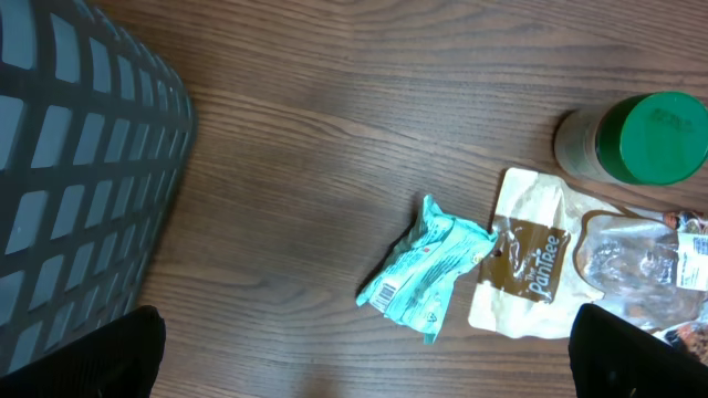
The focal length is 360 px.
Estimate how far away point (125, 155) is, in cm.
19.8
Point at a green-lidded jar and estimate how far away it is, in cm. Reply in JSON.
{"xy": [633, 142], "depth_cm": 24.8}
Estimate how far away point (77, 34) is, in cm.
14.4
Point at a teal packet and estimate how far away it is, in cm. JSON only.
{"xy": [446, 244], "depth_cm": 30.6}
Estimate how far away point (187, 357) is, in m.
0.352
